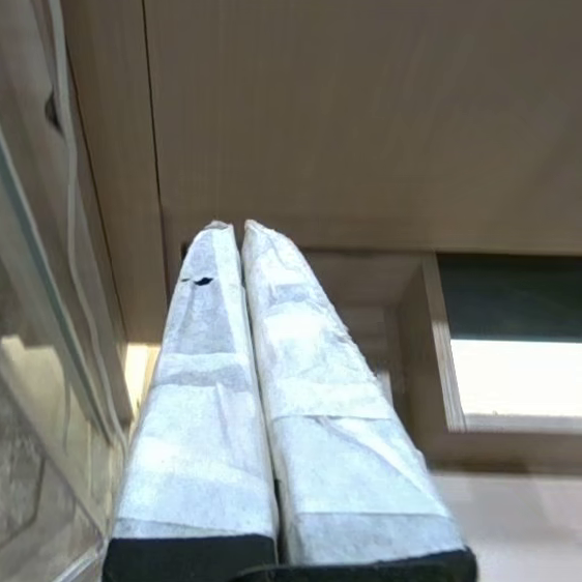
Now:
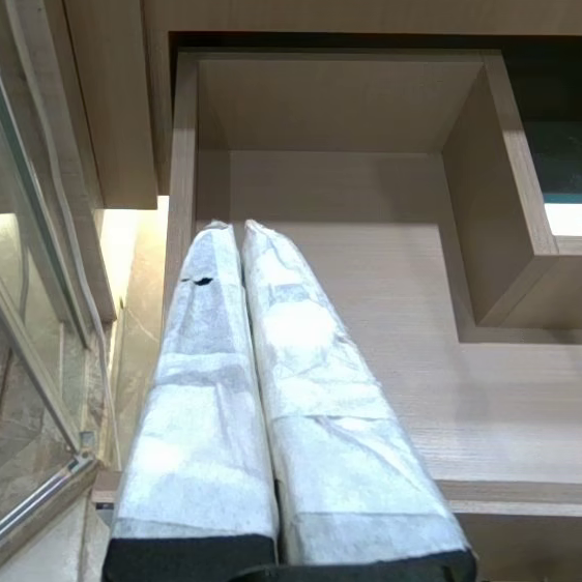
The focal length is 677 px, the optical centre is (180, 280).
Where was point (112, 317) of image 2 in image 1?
[130, 417]
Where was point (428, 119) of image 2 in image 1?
[386, 290]
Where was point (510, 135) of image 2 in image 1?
[441, 328]
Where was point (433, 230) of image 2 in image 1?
[388, 377]
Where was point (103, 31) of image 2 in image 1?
[137, 245]
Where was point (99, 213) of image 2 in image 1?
[126, 351]
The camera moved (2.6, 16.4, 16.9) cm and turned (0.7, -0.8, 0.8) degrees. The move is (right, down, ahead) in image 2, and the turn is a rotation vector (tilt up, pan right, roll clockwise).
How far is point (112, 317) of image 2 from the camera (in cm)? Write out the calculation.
Same point in image 1: (130, 417)
Lens distortion: small
Without the rotation = (130, 417) rotated by (-0.7, 0.8, -0.8) degrees = (141, 426)
Parallax in y = 426 − 317 = 109 px
Pixels from centre = 426 − 280 = 146 px
Depth = (focal length × move down − pixels from centre × move ahead) / parallax = (677 × 16.4 − 146 × 16.9) / 109 = (11102.8 − 2467.4) / 109 = 8635.4 / 109 = 79.2 cm
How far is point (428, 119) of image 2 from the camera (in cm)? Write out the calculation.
Same point in image 1: (386, 290)
Lens distortion: small
Without the rotation = (386, 290) rotated by (-0.7, 0.8, -0.8) degrees = (397, 295)
Parallax in y = 295 − 119 = 176 px
Pixels from centre = 295 − 280 = 15 px
Depth = (focal length × move down − pixels from centre × move ahead) / parallax = (677 × 16.4 − 15 × 16.9) / 176 = (11102.8 − 253.5) / 176 = 10849.3 / 176 = 61.6 cm
